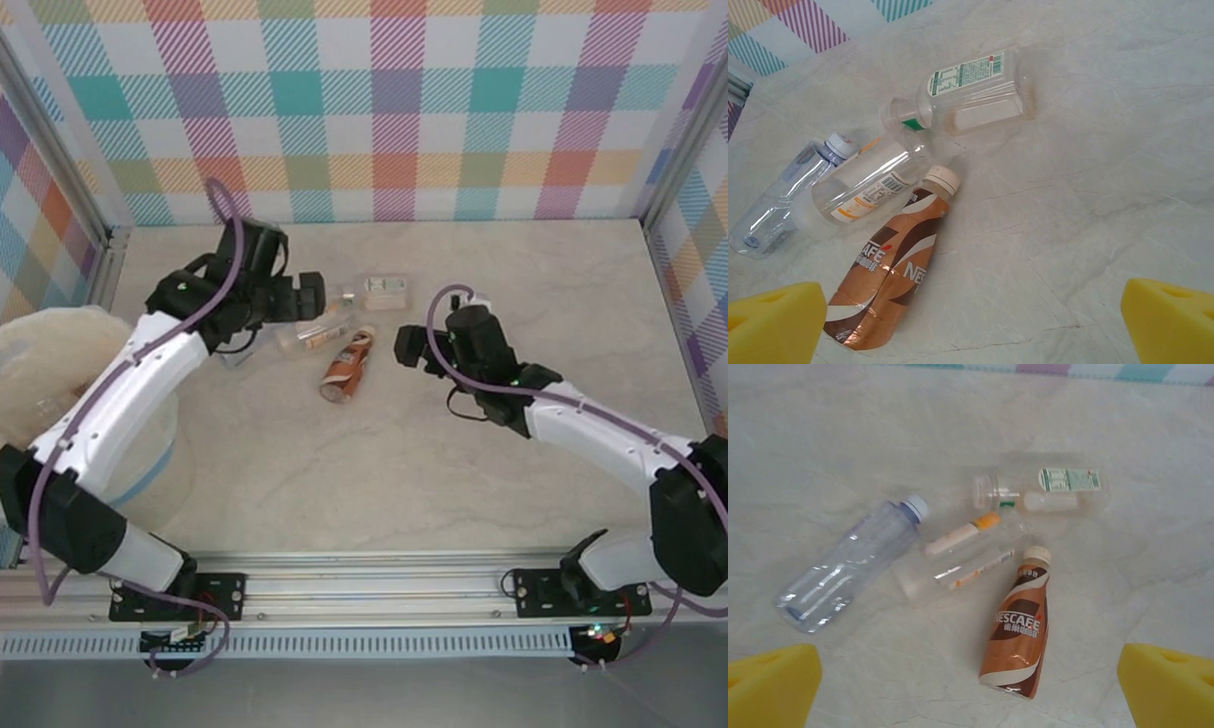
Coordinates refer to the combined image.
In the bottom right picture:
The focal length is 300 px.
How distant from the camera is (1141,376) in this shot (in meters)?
0.500

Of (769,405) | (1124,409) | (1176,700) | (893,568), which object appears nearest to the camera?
(1176,700)

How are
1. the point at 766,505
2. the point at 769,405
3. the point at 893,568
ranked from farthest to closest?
the point at 769,405 > the point at 766,505 > the point at 893,568

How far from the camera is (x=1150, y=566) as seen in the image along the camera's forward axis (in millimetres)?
396

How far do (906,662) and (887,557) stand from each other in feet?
0.390

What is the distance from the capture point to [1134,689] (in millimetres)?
86

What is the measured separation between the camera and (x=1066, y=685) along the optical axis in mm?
338

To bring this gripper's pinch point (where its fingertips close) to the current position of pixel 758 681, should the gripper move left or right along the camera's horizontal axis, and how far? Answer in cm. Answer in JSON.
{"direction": "left", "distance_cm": 4.9}

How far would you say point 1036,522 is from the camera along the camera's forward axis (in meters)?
0.393

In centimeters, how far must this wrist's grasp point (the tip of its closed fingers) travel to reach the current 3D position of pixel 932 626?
25.4

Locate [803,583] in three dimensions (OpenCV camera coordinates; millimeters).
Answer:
(-175, 39, 317)

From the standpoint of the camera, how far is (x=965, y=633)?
34.0 cm

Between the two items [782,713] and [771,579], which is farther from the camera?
[771,579]

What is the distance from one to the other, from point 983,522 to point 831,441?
233 mm

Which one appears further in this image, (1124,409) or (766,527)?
(1124,409)

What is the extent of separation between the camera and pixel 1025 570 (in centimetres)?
33.9

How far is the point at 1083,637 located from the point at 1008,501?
0.187m

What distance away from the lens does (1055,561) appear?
381mm

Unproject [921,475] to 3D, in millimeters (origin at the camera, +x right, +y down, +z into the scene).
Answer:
(-58, -93, 390)

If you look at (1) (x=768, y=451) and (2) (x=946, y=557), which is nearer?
(2) (x=946, y=557)

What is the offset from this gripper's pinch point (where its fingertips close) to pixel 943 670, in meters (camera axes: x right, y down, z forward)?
(-0.026, 0.101, 0.233)

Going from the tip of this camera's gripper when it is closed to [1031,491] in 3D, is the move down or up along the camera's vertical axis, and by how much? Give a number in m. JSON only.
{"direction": "up", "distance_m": 0.100}

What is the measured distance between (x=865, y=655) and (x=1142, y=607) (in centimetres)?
34.0

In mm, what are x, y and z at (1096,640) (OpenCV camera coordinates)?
(156, 114, 358)

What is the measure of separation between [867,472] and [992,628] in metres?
0.249

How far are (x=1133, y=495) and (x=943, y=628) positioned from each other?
325mm

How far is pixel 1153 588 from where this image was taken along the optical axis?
0.388 m
